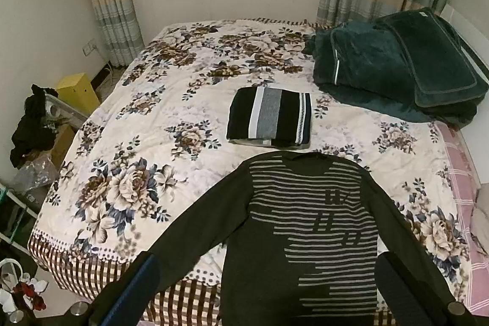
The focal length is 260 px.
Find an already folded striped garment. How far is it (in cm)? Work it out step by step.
Location: (271, 118)
Edges: (229, 112), (311, 121)
Span in the image = √((311 - 229)² + (121 - 112)²) = 82 px
Real span ≈ 26.6 cm
Depth = focal length × real span / span in the image = 260 × 26.6 / 82 = 84.3 cm
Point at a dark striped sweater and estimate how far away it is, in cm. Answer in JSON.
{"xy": [298, 241], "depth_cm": 65.8}
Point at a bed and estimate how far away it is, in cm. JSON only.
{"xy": [128, 152], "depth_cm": 83.0}
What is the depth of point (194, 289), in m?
0.577
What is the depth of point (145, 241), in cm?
64.8
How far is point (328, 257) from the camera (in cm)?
63.1
